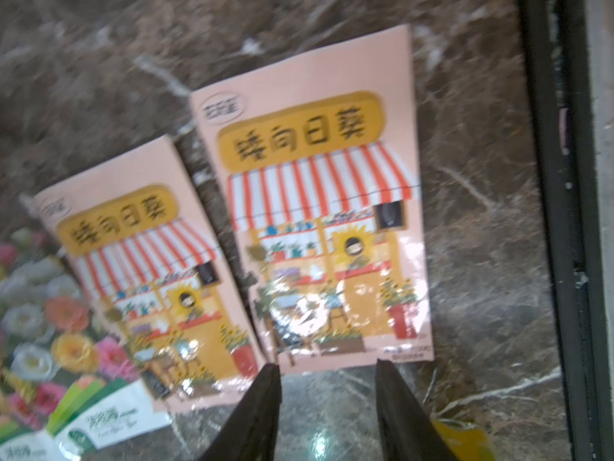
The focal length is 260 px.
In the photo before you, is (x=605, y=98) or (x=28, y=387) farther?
(x=28, y=387)

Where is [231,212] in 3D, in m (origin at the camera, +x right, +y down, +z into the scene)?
(-0.044, -0.010, 0.158)

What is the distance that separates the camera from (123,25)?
5.60 inches

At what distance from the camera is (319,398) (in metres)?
0.190

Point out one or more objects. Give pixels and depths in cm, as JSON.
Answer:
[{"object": "end shop packet", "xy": [318, 223], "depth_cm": 14.7}]

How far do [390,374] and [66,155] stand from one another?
0.215 meters

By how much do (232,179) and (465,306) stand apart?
15.6cm

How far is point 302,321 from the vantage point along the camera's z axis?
0.566 feet

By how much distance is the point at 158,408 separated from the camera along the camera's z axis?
0.222 m

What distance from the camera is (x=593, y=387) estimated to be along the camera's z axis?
20.3 centimetres

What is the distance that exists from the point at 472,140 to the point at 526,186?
3.7 cm

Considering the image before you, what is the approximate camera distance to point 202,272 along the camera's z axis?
0.577 ft

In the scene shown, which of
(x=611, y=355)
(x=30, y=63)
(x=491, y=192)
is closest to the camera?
(x=491, y=192)

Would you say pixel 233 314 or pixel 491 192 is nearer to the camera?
pixel 491 192

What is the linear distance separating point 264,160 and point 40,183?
0.154 meters

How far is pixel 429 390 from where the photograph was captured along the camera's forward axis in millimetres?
171

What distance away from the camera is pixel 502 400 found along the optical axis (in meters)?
0.163

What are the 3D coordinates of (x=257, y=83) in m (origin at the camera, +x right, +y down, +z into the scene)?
(-0.025, -0.070, 0.134)
